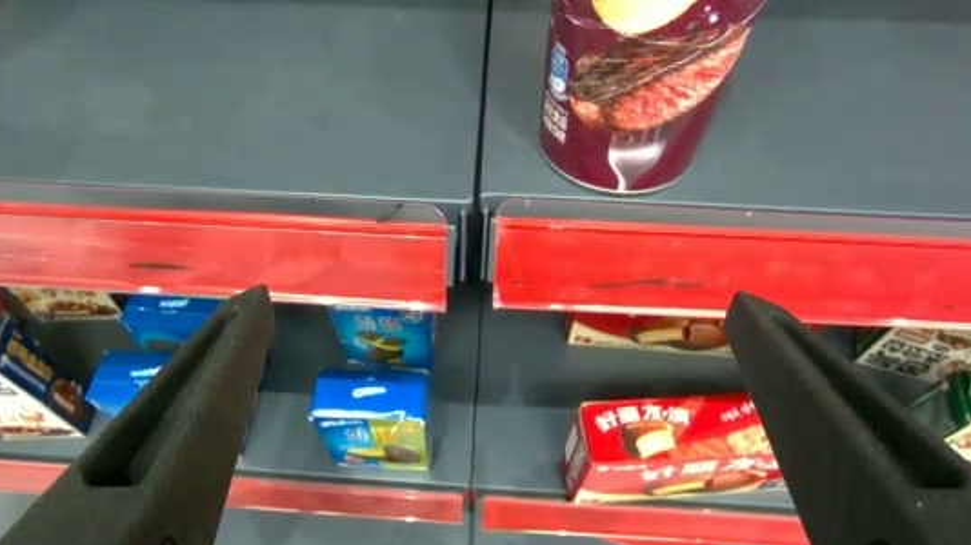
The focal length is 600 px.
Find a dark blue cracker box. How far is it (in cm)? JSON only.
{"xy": [368, 409], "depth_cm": 47.2}
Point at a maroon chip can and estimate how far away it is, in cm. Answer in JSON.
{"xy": [642, 53], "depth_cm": 18.4}
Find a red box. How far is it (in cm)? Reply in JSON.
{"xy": [668, 445], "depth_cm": 47.6}
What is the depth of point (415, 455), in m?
0.528
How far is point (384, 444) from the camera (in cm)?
51.1
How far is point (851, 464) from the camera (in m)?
0.083
